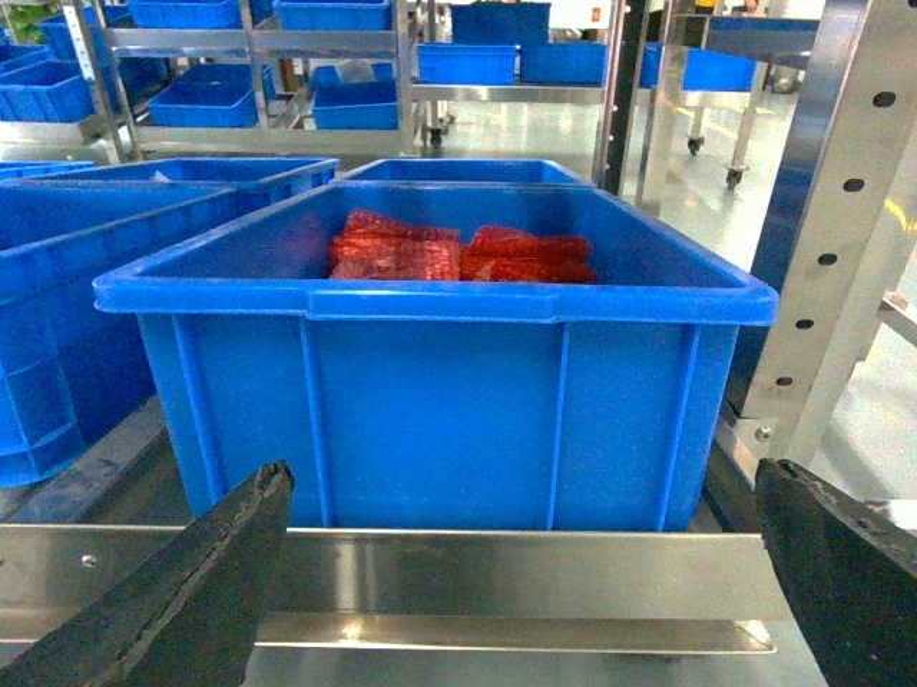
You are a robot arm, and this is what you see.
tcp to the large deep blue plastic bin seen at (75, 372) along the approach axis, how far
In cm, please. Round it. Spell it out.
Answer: twenty-eight centimetres
